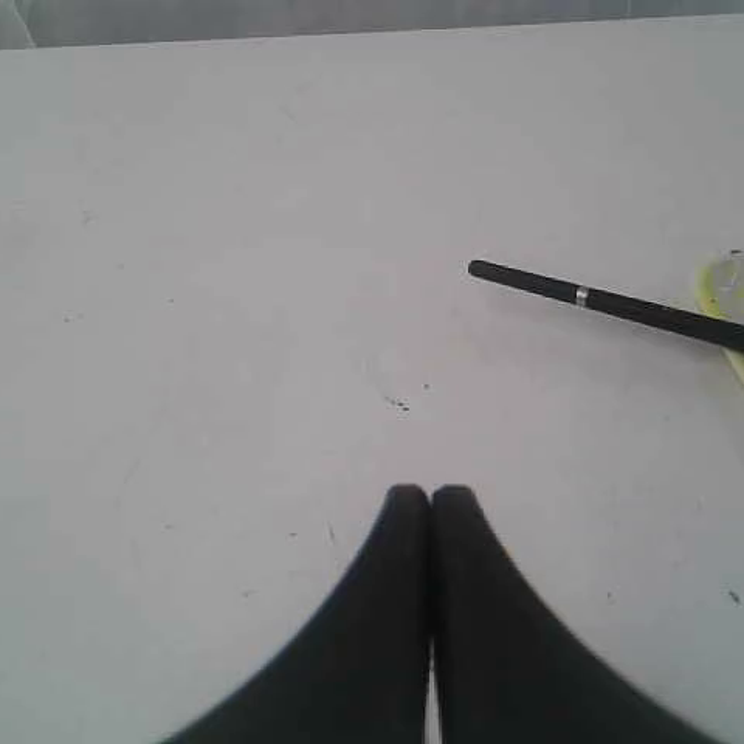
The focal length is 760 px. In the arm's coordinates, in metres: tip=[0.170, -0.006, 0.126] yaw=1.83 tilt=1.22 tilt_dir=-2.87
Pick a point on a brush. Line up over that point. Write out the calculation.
Brush: at (671, 316)
Where the gripper would land: below the picture
Offset right in the picture ≈ 0.105 m
Offset up in the picture ≈ 0.188 m
Picture right, in the arm's axes = (cos(yaw), sin(yaw)) = (cos(1.83), sin(1.83)) = (-0.256, 0.967)
Picture up, in the arm's axes = (-sin(yaw), cos(yaw)) = (-0.967, -0.256)
Move = offset right · picture right + offset up · picture up = 0.105 · (-0.256, 0.967) + 0.188 · (-0.967, -0.256) = (-0.209, 0.053) m
Target = tip + move = (0.170, -0.006) + (-0.209, 0.053) = (-0.039, 0.047) m
Length of the move = √((-0.209)² + 0.053²) = 0.216 m
Already lined up (within 0.02 m)? 0.216 ≥ 0.02, so no
